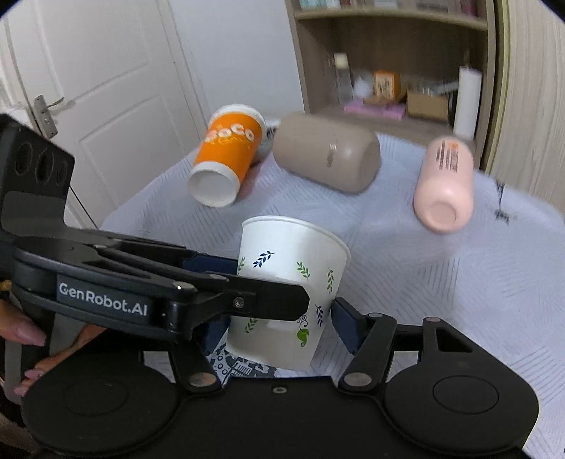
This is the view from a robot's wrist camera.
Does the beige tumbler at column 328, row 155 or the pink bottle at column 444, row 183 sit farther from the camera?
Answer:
The beige tumbler
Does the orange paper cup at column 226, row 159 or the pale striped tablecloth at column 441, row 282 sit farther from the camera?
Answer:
The orange paper cup
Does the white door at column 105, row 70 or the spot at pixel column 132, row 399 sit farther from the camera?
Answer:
The white door at column 105, row 70
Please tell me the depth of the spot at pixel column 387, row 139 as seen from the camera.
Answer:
32.1 cm
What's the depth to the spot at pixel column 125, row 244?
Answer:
14.1 cm
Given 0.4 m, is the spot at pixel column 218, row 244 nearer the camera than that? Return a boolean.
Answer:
True
